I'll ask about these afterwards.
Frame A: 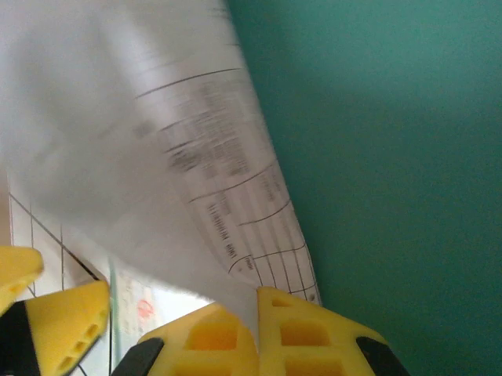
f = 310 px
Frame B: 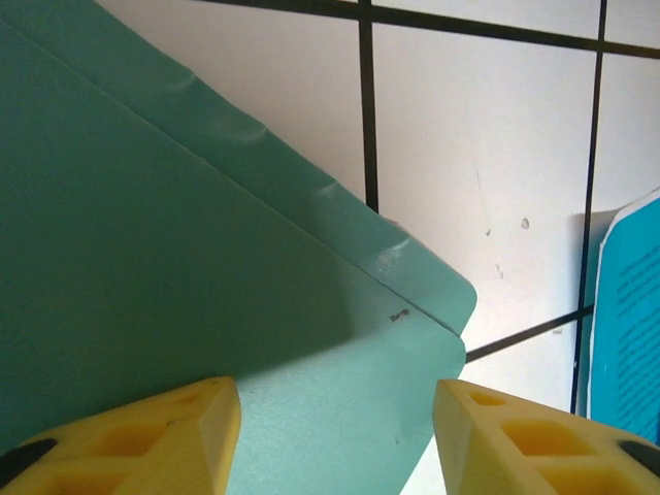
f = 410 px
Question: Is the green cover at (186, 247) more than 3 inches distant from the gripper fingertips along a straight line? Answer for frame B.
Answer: No.

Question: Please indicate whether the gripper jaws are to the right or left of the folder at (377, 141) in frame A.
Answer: Left.

